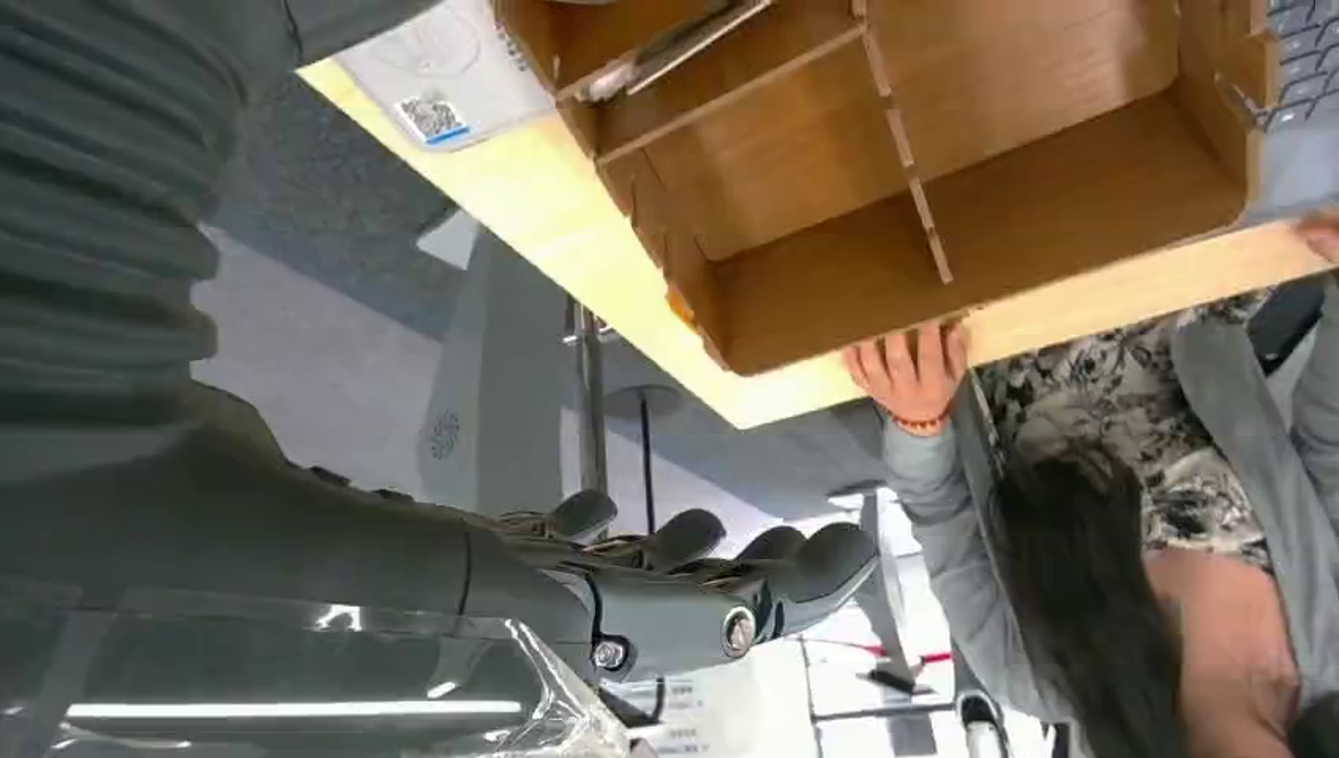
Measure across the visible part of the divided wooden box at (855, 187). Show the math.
Physical span: about 21.0 cm
Edge pixels: (607, 187), (1252, 187)
Span in pixels = 1252 - 607 = 645 px
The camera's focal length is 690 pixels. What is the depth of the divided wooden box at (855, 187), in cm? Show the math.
Distance = focal length * physical span / span in pixels = 690 * 21.0 / 645 = 22.5 cm
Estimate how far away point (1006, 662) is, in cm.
72.7
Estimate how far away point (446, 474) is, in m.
1.212
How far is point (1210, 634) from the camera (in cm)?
64.7
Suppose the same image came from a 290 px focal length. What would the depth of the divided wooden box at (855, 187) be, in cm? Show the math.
Distance = focal length * physical span / span in pixels = 290 * 21.0 / 645 = 9.4 cm
